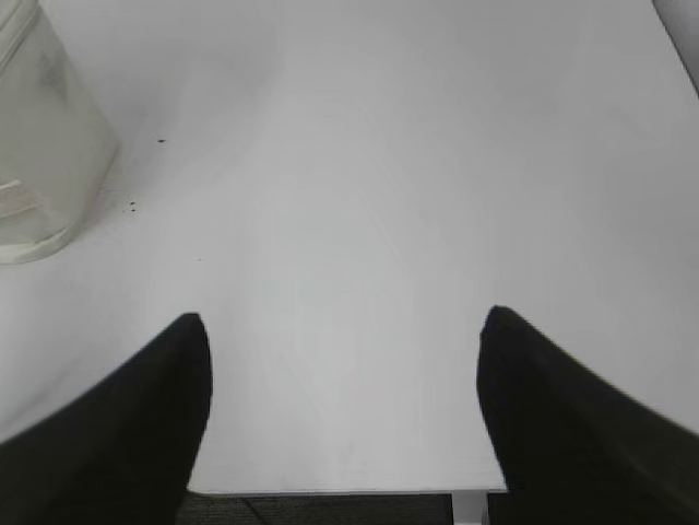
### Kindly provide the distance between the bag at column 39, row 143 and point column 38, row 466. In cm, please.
32.8 centimeters

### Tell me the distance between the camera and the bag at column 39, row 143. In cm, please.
34.1 centimeters

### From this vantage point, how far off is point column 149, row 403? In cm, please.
8.8 centimeters

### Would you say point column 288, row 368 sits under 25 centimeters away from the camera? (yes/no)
no

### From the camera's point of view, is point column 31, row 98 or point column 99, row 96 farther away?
point column 99, row 96

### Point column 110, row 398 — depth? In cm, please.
8.4 centimeters

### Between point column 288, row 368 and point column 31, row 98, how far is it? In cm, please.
22.7 centimeters

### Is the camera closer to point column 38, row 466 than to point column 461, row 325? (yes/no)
yes

